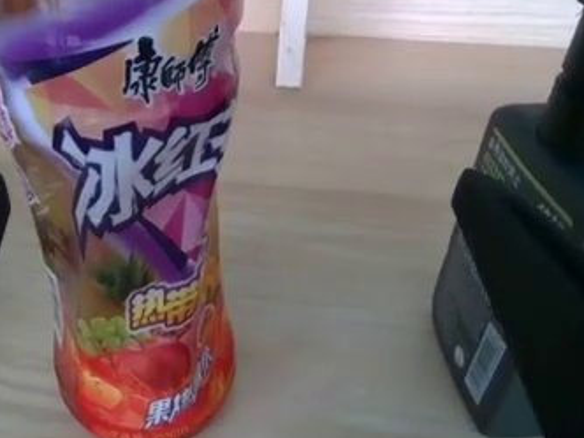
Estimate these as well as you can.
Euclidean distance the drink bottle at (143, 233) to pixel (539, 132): 12.1 centimeters
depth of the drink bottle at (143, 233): 13.2 centimeters
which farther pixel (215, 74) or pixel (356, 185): Pixel (356, 185)
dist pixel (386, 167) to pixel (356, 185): 2.3 centimeters
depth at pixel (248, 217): 28.5 centimeters
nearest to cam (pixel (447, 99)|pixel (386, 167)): Pixel (386, 167)
